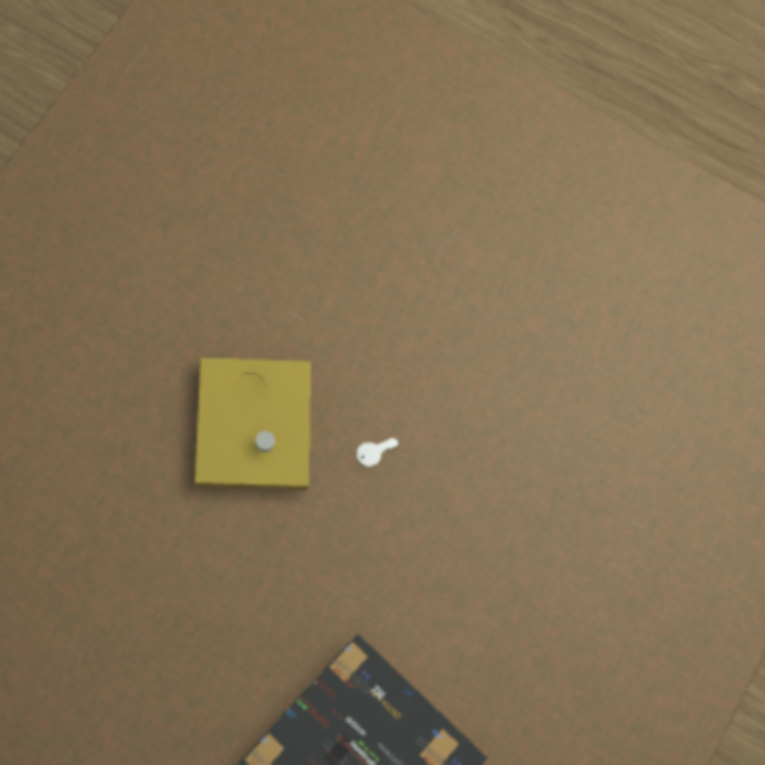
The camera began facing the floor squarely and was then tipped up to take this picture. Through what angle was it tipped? 17°
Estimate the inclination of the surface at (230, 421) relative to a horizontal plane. 0°
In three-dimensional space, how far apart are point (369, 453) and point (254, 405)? 119 millimetres
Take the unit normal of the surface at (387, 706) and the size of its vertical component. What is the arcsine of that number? 90°
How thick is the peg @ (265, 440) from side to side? 17 millimetres
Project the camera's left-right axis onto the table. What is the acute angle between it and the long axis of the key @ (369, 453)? 36°
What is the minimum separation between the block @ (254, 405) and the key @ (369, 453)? 46 millimetres
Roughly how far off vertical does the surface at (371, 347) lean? 90°
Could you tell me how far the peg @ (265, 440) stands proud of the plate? 12 millimetres
